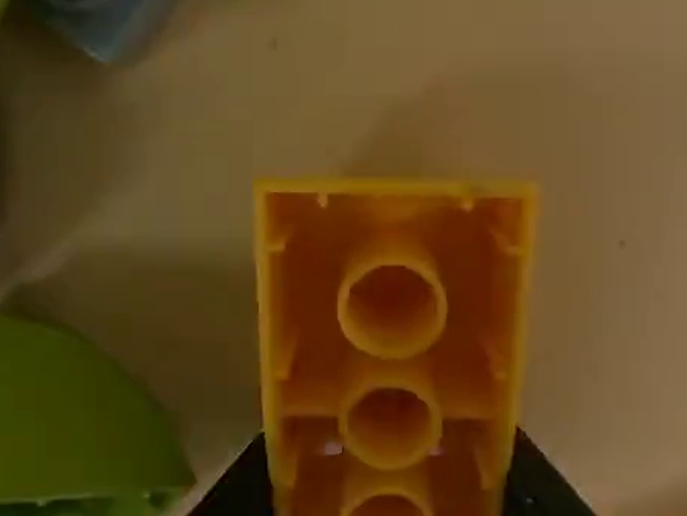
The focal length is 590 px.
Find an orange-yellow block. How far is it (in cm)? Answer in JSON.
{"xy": [392, 279], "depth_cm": 7.8}
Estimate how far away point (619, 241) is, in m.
0.094
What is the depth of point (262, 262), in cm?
6.9
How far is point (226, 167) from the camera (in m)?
0.089
